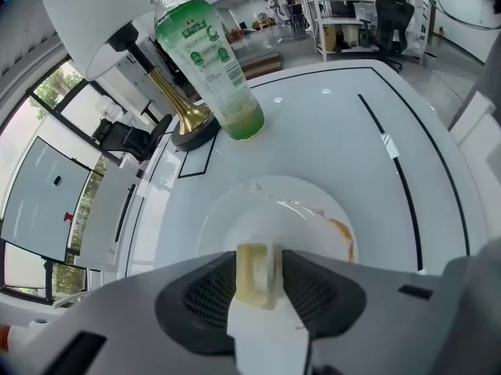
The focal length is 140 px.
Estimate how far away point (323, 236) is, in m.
0.11
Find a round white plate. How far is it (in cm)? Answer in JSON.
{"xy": [282, 209], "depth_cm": 13.0}
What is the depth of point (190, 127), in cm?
23.1
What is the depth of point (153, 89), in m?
1.91
